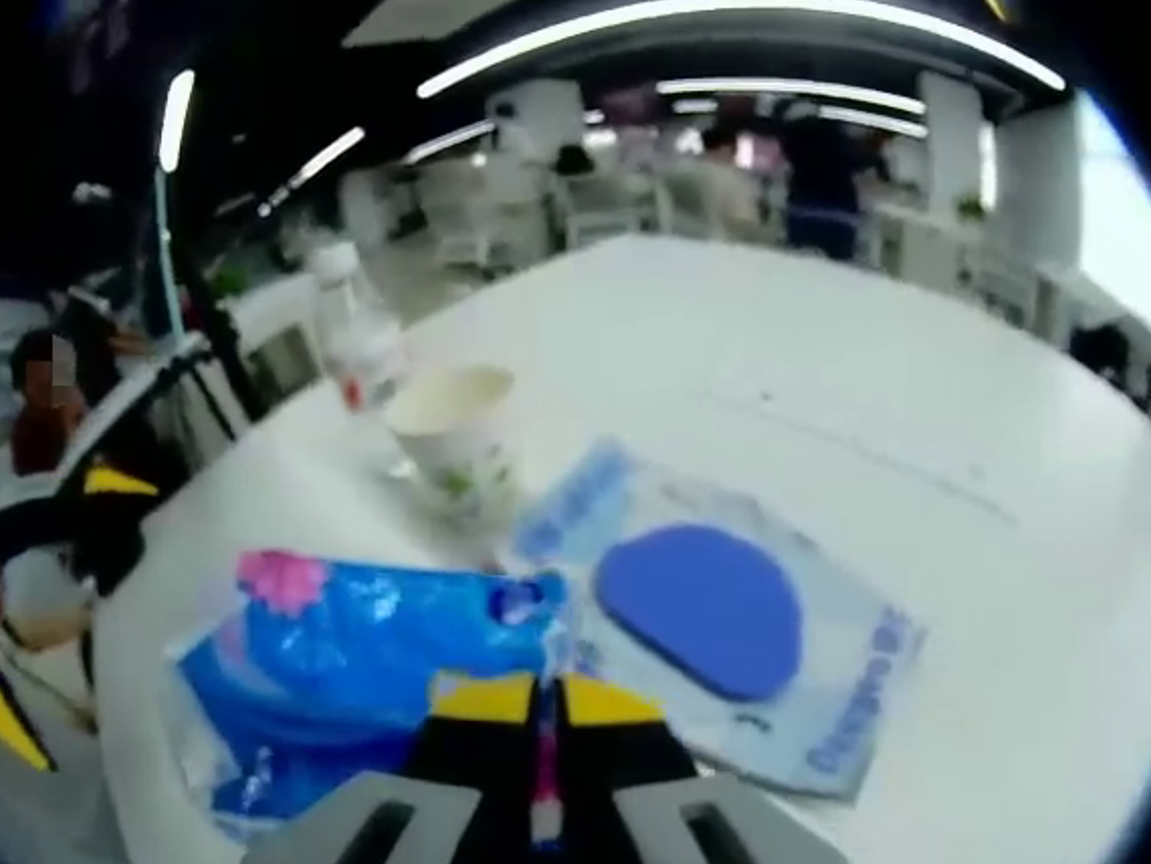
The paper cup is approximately 5.7 cm in width.
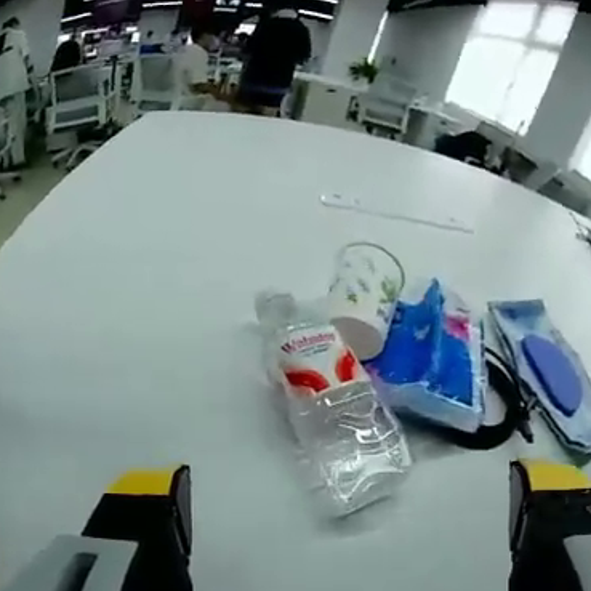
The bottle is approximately 5.2 cm in width.
